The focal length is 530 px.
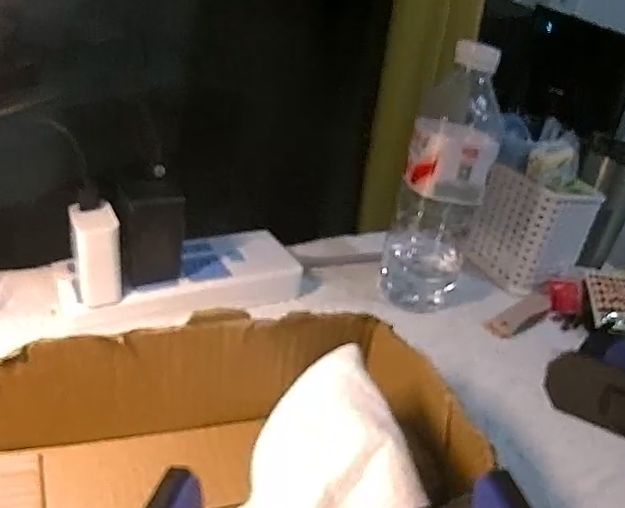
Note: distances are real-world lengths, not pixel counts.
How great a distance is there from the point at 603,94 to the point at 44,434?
187.2cm

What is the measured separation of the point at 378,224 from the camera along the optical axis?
1.099 meters

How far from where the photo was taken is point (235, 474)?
258 millimetres

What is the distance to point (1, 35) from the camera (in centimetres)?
54.8

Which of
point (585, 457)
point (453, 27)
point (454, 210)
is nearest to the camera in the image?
point (585, 457)

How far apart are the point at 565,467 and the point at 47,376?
0.321m

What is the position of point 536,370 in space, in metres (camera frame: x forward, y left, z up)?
(0.393, -0.183, -0.090)

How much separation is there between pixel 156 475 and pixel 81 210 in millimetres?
180

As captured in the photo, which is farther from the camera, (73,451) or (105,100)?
(105,100)

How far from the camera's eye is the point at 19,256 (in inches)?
27.54

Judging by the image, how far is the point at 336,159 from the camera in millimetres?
1050

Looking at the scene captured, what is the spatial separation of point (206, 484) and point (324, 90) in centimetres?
82.2

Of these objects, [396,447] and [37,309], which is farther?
[37,309]

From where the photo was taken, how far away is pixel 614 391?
0.408ft

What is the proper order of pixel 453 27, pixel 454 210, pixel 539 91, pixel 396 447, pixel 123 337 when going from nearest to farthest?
pixel 396 447, pixel 123 337, pixel 454 210, pixel 453 27, pixel 539 91

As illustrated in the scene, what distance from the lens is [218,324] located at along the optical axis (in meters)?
0.261

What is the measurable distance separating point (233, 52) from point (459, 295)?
549mm

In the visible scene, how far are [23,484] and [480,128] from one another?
0.371m

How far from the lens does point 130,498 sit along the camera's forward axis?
0.230m

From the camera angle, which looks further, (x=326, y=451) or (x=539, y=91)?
(x=539, y=91)

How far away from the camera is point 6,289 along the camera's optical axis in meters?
0.359

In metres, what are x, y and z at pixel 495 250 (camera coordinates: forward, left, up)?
(0.512, -0.184, 0.007)

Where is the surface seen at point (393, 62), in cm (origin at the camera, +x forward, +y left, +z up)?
(94.1, -14.7, 36.7)
